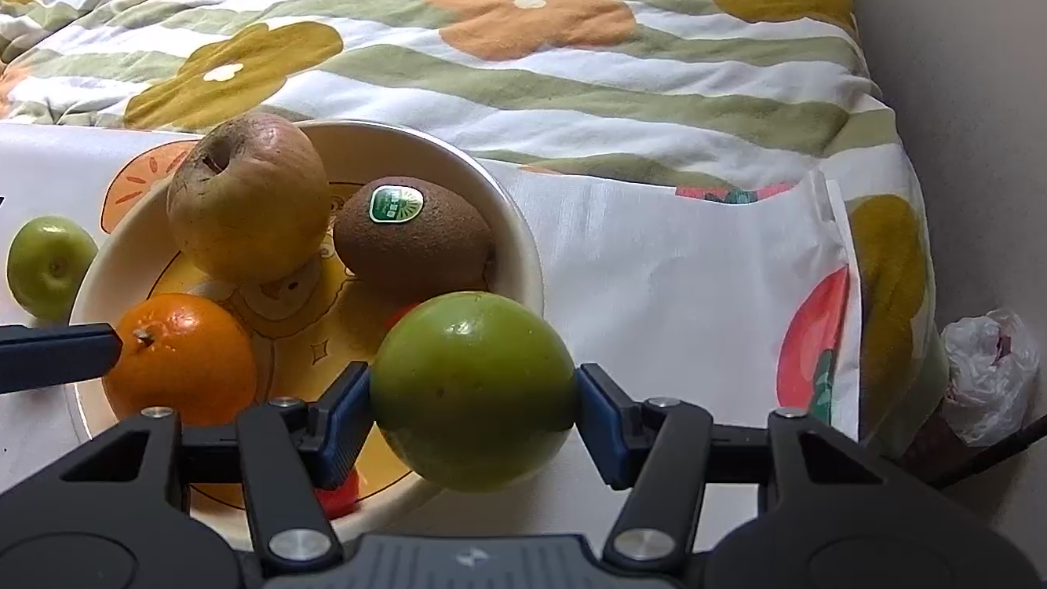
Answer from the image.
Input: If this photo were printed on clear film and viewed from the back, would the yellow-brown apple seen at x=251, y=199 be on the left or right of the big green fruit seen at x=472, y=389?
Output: Right
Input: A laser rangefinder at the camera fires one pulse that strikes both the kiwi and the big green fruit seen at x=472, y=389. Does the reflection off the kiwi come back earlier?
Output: No
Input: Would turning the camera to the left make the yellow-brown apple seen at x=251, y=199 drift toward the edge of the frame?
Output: No
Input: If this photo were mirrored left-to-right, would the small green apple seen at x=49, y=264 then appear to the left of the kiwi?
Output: No
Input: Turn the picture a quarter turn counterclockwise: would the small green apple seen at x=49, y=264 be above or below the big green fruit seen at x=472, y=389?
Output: Below
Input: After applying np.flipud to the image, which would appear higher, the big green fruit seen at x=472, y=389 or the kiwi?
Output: The big green fruit
